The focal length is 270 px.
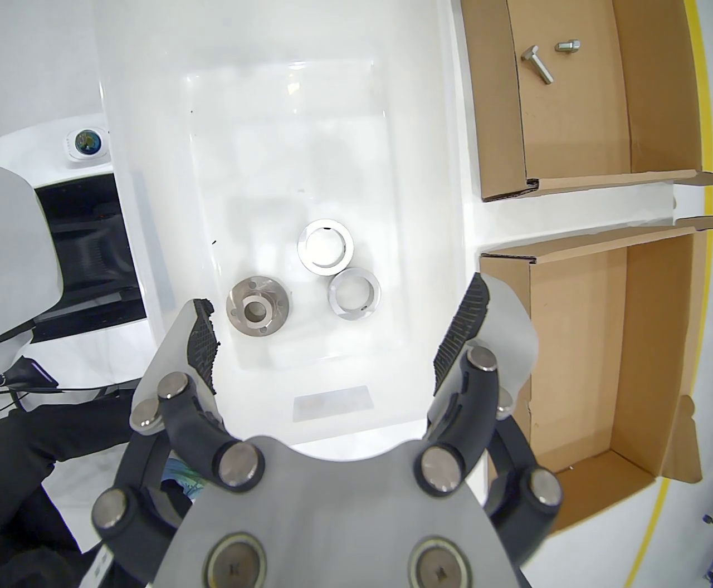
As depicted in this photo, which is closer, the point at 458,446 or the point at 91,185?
the point at 458,446

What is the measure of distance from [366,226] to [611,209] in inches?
11.60

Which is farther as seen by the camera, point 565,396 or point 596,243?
point 565,396

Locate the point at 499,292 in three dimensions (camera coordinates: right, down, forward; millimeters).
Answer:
(57, 3, 95)

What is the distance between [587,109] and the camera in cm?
25.9

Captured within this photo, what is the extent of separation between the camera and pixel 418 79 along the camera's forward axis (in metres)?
0.237

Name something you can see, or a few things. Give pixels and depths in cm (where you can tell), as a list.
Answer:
- white table (576,215): 27.8 cm
- clear tray (278,140)
- flanged hub (278,304): 24.4 cm

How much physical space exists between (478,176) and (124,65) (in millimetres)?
330

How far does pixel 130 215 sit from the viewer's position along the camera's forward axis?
0.146 meters

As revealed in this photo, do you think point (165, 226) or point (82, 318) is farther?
point (82, 318)

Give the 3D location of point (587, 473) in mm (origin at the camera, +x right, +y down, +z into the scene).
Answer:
(325, 250, 316)

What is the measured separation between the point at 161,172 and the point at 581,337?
0.477 m

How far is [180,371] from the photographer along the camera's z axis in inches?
3.35

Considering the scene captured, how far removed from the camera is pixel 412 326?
27.5 cm

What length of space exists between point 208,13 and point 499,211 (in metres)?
0.320

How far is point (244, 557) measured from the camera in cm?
4.5

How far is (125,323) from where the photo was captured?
56.6 centimetres

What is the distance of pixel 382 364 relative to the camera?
27.7cm
